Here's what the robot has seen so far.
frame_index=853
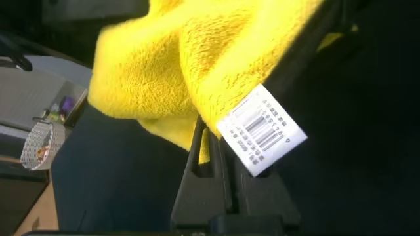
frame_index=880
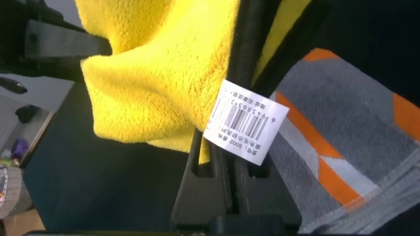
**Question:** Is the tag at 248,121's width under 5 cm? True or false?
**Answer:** True

